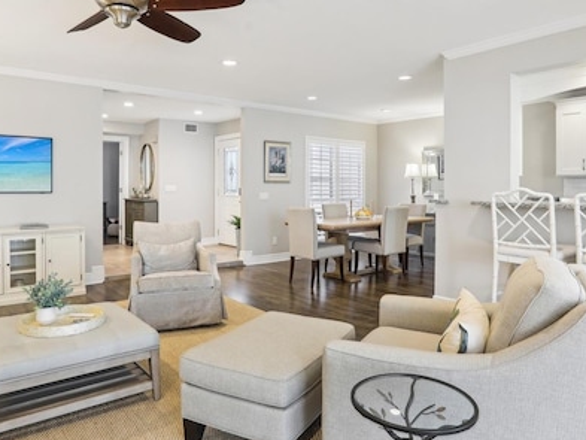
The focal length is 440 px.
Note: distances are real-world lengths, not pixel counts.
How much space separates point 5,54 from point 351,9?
3385mm

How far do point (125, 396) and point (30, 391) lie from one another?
513 mm

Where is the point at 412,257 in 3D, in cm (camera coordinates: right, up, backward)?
(203, -62, -757)

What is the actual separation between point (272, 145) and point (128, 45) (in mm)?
3344

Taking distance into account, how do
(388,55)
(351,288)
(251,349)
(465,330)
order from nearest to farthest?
(465,330) → (251,349) → (388,55) → (351,288)

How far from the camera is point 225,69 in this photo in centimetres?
482

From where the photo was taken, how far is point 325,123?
788 cm

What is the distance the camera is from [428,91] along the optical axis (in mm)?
6015

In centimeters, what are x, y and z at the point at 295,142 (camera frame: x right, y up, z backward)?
(5, 133, -741)

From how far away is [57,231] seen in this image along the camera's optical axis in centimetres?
474

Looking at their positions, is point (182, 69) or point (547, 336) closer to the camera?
point (547, 336)

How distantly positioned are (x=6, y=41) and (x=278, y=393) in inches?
154

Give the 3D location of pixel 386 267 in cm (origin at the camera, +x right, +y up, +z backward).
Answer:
(126, -63, -596)

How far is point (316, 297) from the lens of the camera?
4864mm

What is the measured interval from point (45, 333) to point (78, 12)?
7.61 ft

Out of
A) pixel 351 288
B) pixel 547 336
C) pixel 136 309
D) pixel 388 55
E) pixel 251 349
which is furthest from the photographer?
pixel 351 288

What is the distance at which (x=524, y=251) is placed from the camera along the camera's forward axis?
3.38 m

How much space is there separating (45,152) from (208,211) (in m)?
4.22

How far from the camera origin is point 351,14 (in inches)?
129

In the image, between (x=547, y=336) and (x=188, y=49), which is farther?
(x=188, y=49)

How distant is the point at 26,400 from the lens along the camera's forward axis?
7.66 ft

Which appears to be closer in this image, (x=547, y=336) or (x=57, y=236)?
(x=547, y=336)

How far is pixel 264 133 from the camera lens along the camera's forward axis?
6997 mm
